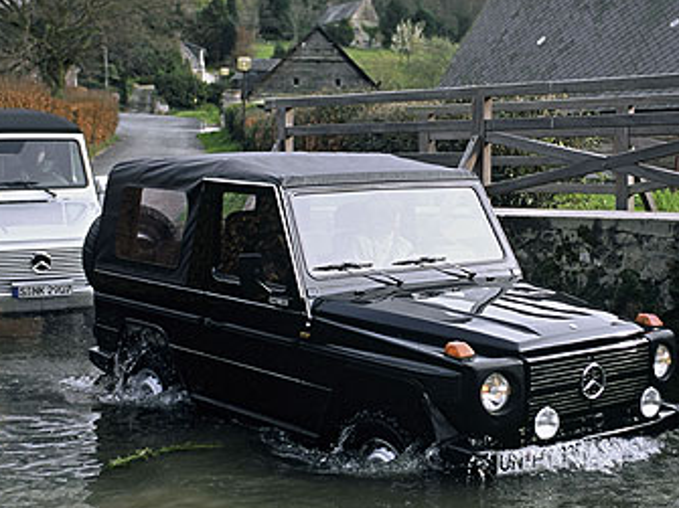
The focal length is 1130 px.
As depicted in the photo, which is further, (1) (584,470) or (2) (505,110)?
(2) (505,110)

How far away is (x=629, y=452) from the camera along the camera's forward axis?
6565 millimetres

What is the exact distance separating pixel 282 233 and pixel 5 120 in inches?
256

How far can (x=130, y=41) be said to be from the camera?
42192mm

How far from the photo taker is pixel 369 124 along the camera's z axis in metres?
14.0

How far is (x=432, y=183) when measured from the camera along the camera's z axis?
746 cm

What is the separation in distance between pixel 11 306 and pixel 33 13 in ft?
107

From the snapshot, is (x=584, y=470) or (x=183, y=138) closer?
(x=584, y=470)

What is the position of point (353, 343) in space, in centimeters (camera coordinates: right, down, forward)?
(8, 50, 635)

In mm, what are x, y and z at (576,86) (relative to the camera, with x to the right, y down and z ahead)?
(2258, -1601, 10801)

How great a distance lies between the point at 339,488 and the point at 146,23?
38310mm

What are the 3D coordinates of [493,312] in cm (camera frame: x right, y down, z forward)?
(87, 33, 644)

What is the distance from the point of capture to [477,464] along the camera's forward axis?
5.87 meters

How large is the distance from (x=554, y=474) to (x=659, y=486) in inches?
24.2

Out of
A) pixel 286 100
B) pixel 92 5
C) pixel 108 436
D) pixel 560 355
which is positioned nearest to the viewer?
pixel 560 355

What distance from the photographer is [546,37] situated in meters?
40.5

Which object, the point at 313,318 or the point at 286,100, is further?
the point at 286,100

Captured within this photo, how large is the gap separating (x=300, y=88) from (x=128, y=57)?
29112mm

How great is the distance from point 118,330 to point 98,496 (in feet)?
7.18

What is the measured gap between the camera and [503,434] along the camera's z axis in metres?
5.89

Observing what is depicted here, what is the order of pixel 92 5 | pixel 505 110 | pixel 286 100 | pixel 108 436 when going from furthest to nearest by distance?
pixel 92 5 > pixel 286 100 > pixel 505 110 > pixel 108 436

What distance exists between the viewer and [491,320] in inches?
247

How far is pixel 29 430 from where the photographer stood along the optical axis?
793cm
